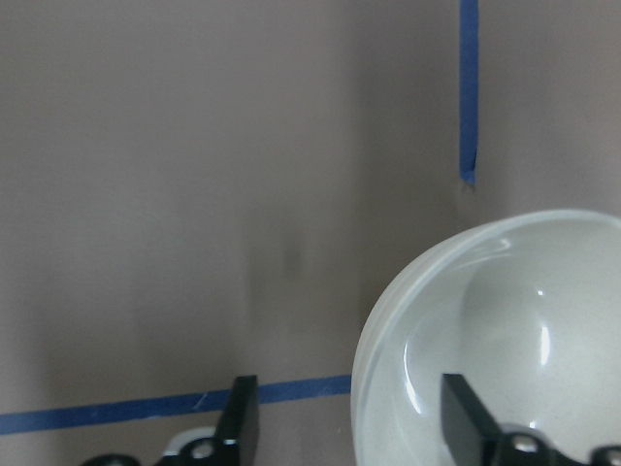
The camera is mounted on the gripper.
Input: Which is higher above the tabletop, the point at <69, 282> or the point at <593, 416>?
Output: the point at <593, 416>
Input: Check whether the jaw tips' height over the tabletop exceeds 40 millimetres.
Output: yes
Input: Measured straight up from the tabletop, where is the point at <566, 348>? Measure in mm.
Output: 18 millimetres
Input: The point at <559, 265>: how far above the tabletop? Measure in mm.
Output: 27 millimetres
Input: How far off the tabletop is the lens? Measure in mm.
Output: 212 millimetres
